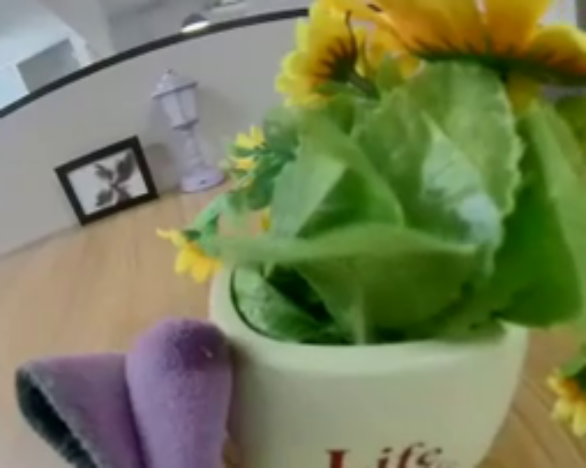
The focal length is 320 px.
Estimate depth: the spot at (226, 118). 0.561 meters
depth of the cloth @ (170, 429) 0.068 meters
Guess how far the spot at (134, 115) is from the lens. 0.499 meters
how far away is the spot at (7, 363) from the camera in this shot 0.182 meters
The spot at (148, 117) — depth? 0.509 meters
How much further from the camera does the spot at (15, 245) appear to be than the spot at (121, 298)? 0.208 meters
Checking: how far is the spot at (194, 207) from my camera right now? 0.448 meters
